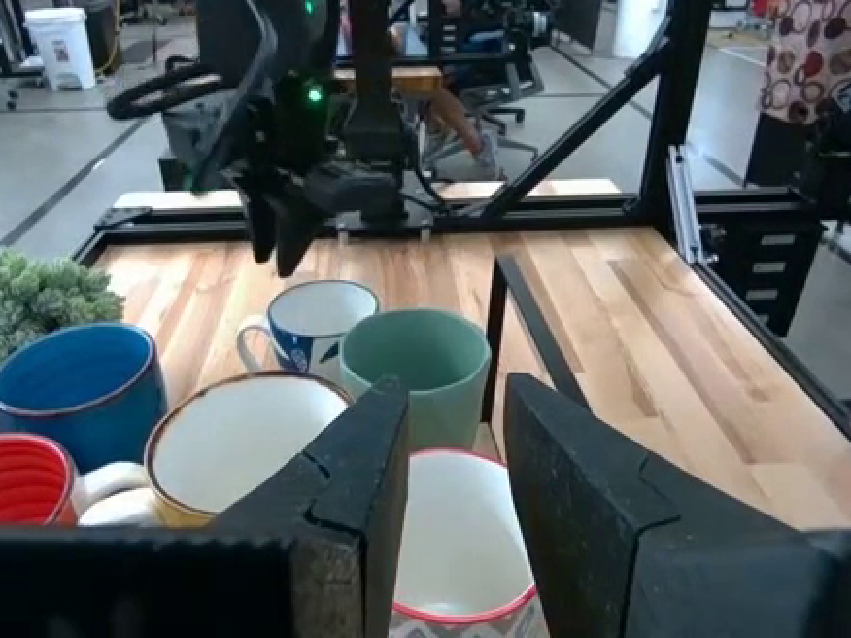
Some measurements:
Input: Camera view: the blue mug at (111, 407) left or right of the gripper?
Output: left
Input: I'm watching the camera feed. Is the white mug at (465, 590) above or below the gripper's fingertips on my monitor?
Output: Below.
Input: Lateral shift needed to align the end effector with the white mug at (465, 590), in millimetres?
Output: right by 14
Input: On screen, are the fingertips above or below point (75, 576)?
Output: Above.
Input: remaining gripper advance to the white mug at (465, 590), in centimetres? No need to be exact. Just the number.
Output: 11
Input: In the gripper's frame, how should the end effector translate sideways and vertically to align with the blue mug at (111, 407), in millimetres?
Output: left by 166, down by 113
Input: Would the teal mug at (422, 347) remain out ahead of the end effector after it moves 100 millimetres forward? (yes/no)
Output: Yes.
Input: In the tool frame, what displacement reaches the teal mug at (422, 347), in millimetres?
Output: left by 1, down by 117, forward by 277
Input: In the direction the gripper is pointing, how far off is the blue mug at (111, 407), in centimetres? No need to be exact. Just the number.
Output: 19
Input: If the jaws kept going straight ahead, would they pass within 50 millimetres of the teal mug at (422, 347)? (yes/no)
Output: No.
